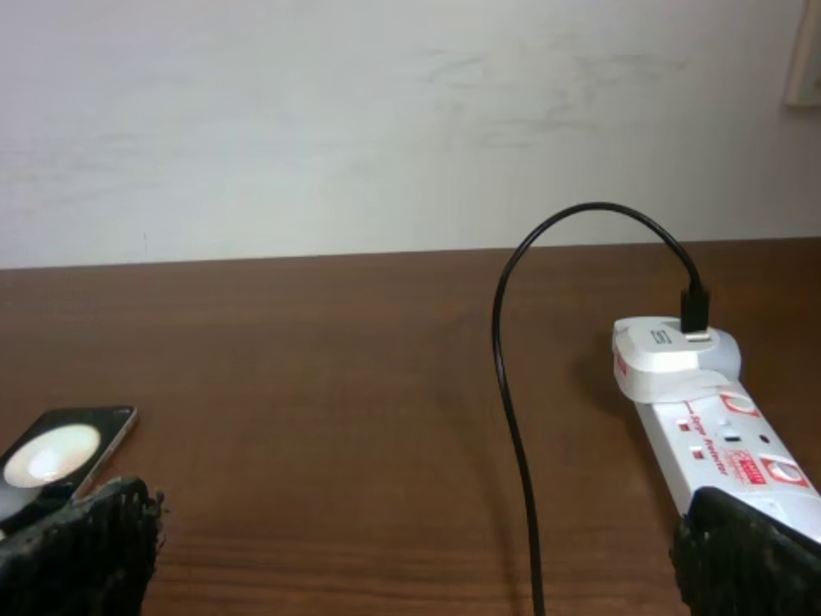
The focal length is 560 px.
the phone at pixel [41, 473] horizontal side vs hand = left
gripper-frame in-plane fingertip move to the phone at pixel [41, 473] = left by 242 millimeters; down by 169 millimeters
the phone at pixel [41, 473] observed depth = 348 millimeters
